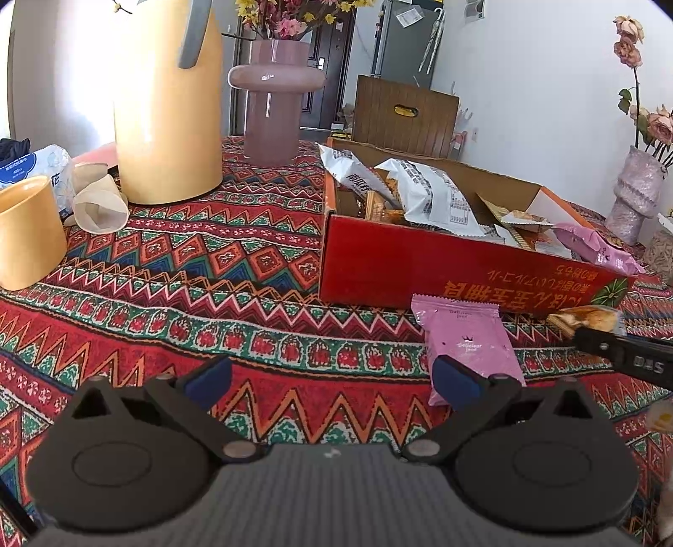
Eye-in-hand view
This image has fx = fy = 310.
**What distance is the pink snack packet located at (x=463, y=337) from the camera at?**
Roughly 18.6 cm from the viewpoint.

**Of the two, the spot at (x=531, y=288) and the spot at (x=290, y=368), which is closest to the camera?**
It looks like the spot at (x=290, y=368) is nearer.

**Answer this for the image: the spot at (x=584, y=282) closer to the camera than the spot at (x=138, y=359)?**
Nope.

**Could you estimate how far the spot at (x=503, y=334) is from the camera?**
About 19.2 cm.

